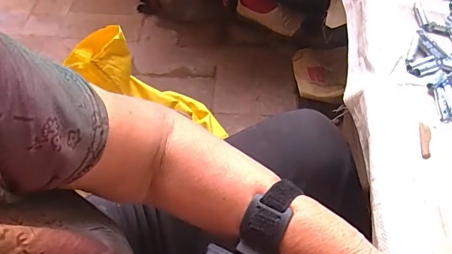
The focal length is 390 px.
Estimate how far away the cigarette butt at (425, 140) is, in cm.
41.9
